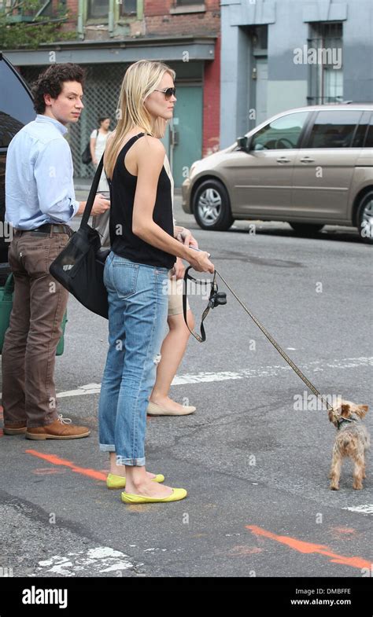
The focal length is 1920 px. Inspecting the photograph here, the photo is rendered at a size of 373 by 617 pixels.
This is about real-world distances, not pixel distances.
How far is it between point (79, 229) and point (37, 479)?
125 cm

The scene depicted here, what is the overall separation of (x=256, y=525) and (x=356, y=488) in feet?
3.58

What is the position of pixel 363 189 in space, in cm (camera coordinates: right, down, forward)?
(249, -168, 2709)

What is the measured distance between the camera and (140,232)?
8427 mm

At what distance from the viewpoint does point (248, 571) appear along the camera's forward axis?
7332 mm

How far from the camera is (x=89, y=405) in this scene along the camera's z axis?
11994 millimetres

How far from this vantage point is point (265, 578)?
722 centimetres

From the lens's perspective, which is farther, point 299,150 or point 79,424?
point 299,150

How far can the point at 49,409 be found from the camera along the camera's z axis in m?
10.6

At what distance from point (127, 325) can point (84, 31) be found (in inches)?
1673

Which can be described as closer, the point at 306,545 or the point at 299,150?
the point at 306,545

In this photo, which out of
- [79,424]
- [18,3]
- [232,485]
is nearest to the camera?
[232,485]

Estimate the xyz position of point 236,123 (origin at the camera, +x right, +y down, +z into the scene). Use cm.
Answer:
(118, -437, 4536)

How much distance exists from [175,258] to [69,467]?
155cm

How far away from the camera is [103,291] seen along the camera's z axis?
358 inches

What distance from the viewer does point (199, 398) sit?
12.4 m

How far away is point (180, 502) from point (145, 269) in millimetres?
1108

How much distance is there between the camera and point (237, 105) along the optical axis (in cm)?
4505

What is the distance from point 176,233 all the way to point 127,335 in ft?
3.99

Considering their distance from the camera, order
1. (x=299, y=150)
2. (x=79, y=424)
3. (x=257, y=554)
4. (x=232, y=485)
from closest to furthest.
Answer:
1. (x=257, y=554)
2. (x=232, y=485)
3. (x=79, y=424)
4. (x=299, y=150)

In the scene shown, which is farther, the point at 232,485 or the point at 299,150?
the point at 299,150

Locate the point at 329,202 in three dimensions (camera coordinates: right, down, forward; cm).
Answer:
(205, -153, 2761)

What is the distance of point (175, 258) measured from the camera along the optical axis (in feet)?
29.1
